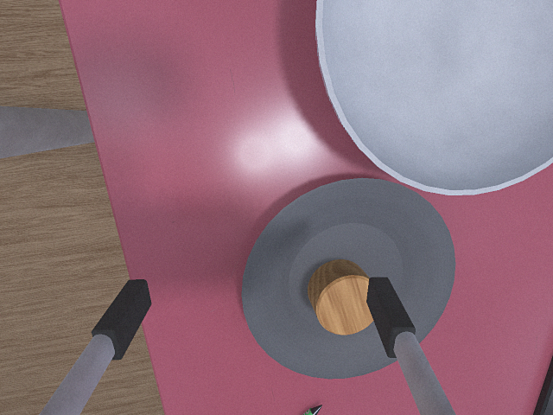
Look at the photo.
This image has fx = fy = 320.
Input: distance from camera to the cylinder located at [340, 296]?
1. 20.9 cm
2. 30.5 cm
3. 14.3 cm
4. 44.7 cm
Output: 1
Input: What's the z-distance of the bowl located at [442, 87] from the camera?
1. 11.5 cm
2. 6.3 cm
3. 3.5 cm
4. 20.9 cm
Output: 4
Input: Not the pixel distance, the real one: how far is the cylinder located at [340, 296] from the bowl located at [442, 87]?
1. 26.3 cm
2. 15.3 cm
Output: 2
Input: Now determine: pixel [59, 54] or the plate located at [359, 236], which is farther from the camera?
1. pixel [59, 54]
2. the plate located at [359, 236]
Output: 1
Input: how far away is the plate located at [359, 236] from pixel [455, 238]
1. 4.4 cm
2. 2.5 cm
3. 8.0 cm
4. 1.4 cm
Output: 3
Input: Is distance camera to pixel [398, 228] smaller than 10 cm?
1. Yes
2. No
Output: 2
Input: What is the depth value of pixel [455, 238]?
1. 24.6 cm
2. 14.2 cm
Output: 1
